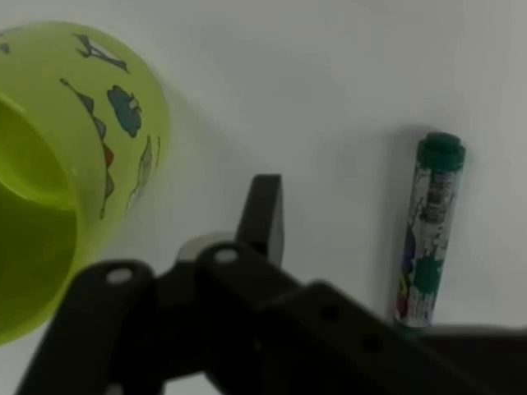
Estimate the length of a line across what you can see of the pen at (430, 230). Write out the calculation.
Physical size ≈ 1.9 cm
Edges: (406, 226), (450, 234)
Size in pixels = √((450 − 406)² + (234 − 226)²) = 45 px
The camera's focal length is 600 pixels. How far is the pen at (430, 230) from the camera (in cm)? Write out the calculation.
Depth = focal length × physical size ÷ size in pixels = 600 × 1.9 ÷ 45 = 25.3 cm
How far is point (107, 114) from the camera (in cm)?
19.3
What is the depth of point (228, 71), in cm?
25.2
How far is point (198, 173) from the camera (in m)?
0.264
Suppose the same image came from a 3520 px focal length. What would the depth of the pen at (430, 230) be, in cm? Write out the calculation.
Depth = focal length × physical size ÷ size in pixels = 3520 × 1.9 ÷ 45 = 148.6 cm
